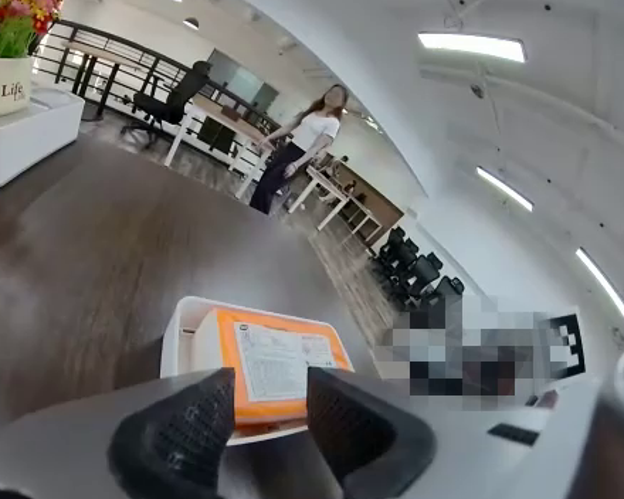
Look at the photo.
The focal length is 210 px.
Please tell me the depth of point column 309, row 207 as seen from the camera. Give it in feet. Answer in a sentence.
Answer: The distance from the camera to point column 309, row 207 is 15.2 feet.
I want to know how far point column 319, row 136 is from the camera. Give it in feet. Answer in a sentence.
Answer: In this image, the depth of point column 319, row 136 is roughly 5.7 feet.
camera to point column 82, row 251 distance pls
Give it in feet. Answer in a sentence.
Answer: Point column 82, row 251 has a depth from the camera of 0.5 feet.
